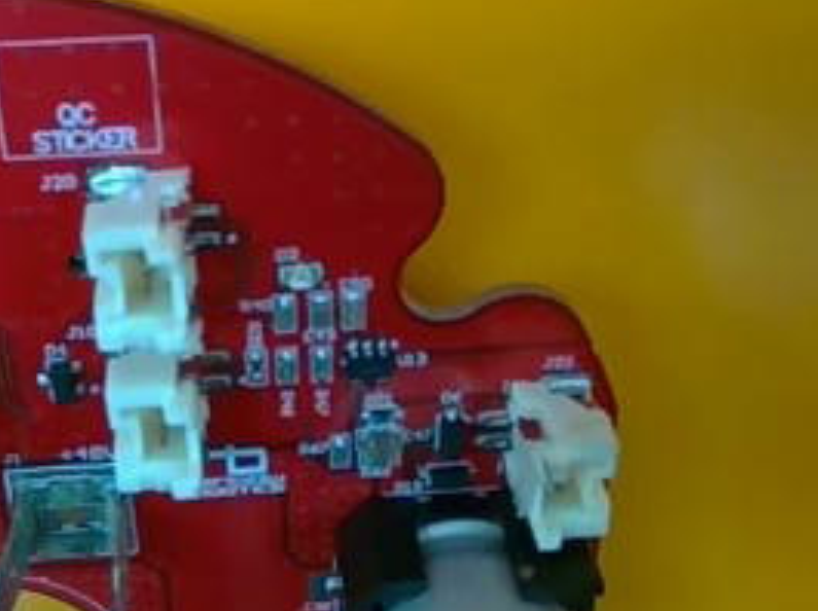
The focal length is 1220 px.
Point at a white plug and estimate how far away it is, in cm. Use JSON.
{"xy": [563, 467], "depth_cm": 8.4}
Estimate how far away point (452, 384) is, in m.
0.09
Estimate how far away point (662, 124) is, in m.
0.09
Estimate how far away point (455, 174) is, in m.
0.09
